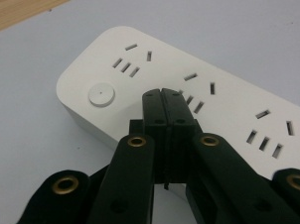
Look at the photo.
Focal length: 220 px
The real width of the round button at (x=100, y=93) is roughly 0.014 m.
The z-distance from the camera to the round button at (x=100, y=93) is 0.119 m.
